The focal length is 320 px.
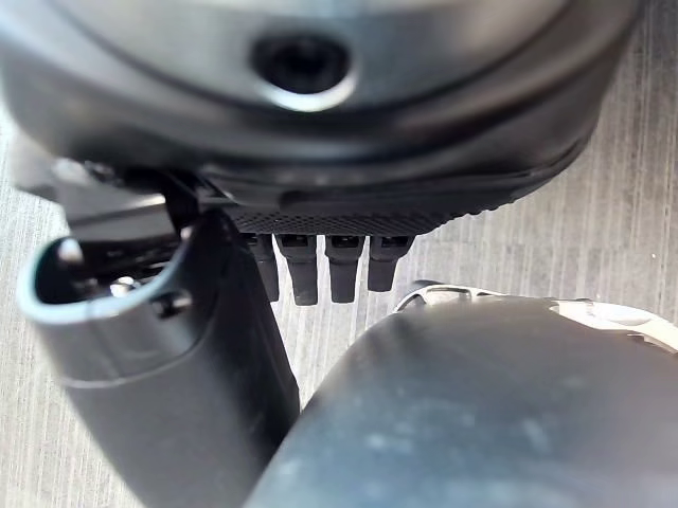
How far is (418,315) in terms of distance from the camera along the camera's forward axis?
123mm

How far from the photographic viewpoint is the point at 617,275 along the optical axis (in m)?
0.556

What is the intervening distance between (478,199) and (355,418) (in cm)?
5.4

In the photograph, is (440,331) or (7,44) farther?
(440,331)

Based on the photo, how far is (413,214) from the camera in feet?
0.256

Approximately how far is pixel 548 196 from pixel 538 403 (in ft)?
2.102

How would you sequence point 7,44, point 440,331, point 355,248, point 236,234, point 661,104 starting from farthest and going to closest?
point 661,104
point 355,248
point 440,331
point 236,234
point 7,44

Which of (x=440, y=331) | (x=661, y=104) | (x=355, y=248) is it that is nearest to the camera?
(x=440, y=331)

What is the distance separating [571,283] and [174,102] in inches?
27.26

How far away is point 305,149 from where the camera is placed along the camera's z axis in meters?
0.051

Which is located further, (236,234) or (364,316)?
(364,316)

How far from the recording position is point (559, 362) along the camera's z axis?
65 mm

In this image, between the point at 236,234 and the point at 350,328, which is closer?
the point at 236,234

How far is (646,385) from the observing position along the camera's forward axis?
6.0 centimetres

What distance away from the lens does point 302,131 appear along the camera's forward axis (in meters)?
0.049

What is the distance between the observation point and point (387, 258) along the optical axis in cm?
14.4

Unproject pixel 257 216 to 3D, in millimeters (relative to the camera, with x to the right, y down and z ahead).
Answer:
(-19, -11, 74)

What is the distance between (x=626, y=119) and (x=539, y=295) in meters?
0.341

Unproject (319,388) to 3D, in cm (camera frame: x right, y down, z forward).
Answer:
(-0.5, 3.3, 8.6)

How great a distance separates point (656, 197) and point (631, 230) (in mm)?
66

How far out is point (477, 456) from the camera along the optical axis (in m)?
0.056

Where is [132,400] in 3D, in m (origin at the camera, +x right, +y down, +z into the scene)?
(-0.031, 0.020, 0.048)

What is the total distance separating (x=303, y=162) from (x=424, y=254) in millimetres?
624
